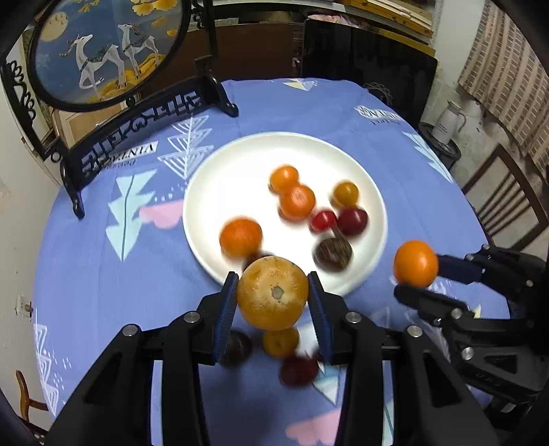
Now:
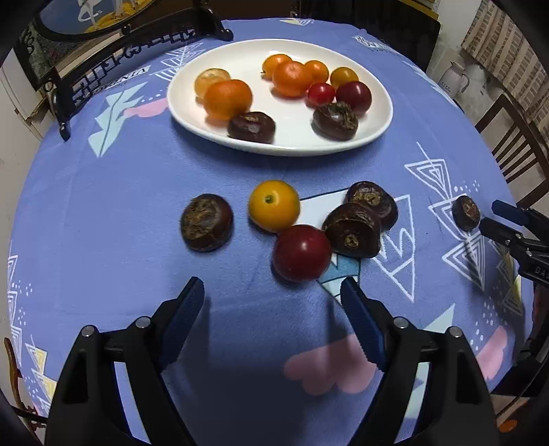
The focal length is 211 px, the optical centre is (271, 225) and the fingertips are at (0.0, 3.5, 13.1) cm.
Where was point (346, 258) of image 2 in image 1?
[330, 366]
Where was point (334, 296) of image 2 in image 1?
[322, 391]
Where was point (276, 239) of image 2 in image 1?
[282, 363]
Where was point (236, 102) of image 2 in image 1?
[249, 248]
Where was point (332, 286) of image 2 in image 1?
[320, 385]
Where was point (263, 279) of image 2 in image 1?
[273, 382]
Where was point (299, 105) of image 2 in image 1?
[302, 230]
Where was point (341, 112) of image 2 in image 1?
[338, 253]
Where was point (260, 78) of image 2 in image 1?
[267, 190]
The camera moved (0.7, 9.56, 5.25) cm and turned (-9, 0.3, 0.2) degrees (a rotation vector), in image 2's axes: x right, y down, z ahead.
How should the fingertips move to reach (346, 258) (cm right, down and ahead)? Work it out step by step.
In image 1: (330, 366)
Lens distortion: too large to triangulate
Depth ≈ 15.1 cm
Right of the camera ≈ 5.6 cm
Down from the camera ≈ 2.5 cm
From the fingertips = (right, down, depth) - fingertips = (5.6, 2.5, 15.1) - (0.0, 3.5, 13.1) = (5.6, -1.0, 2.0) cm
If I closed now, would that point be between the fingertips? no
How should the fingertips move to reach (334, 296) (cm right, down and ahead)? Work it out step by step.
In image 1: (322, 391)
Lens distortion: too large to triangulate
Depth ≈ 14.0 cm
Right of the camera ≈ 4.5 cm
Down from the camera ≈ 5.0 cm
From the fingertips = (right, down, depth) - fingertips = (4.5, 5.0, 14.0) - (0.0, 3.5, 13.1) = (4.5, 1.5, 0.9) cm
If I closed now, would that point be between the fingertips? maybe
